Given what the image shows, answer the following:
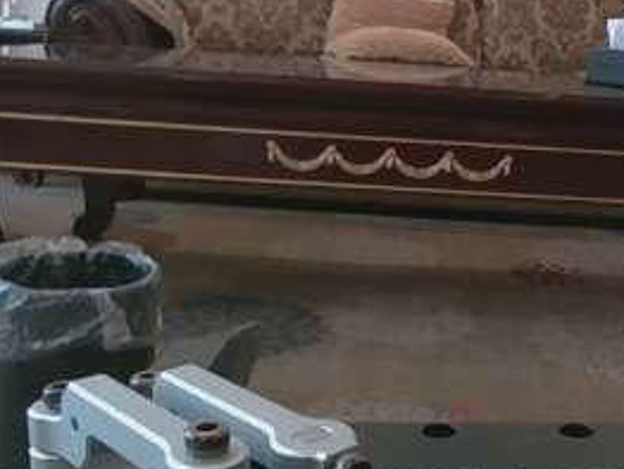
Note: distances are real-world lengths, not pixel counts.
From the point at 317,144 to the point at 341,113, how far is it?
0.242 ft

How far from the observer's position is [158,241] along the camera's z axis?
2.560 m

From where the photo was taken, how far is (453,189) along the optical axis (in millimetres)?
1745

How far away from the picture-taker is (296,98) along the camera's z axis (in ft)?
5.664

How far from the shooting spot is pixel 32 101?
1.767 meters

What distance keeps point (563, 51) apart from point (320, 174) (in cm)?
196.1

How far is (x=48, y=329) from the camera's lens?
1.238 m

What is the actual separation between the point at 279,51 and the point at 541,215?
118.5 cm

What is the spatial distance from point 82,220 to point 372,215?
0.867 m

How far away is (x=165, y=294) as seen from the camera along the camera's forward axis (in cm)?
212.9

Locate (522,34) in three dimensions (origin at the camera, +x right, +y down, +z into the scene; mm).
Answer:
(792, -753, 3403)

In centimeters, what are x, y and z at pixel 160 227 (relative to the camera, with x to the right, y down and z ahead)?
(-41.8, -2.7, 273.1)

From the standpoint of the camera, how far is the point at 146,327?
1.295 metres

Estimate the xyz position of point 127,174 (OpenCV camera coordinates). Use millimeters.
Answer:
(-337, -115, 1790)

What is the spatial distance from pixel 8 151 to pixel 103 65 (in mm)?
235

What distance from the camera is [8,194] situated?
3.020 metres

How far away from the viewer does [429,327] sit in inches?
77.12

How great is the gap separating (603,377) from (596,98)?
516 mm
